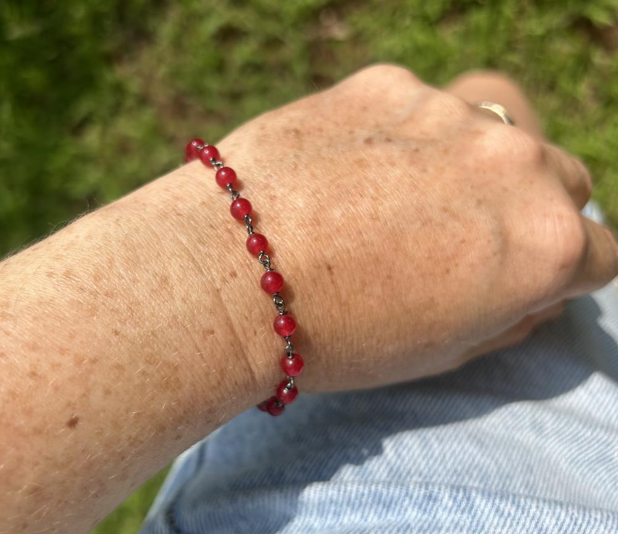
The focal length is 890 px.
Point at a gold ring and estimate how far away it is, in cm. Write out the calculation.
Pixel: (497, 111)
Opposite edges: (479, 102), (514, 122)
Size in pixels = √((514 − 479)² + (122 − 102)²) = 40 px
Physical size ≈ 1.1 cm
Depth = focal length × physical size / size in pixels = 890 × 1.1 / 40 = 24.5 cm
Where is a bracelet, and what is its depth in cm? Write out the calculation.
Pixel: (266, 280)
Opposite edges: (214, 146), (296, 397)
Size in pixels = √((296 − 214)² + (397 − 146)²) = 264 px
Physical size ≈ 5.8 cm
Depth = focal length × physical size / size in pixels = 890 × 5.8 / 264 = 19.6 cm
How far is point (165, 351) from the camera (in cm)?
18.2
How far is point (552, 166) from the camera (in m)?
0.217
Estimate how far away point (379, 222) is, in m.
0.202
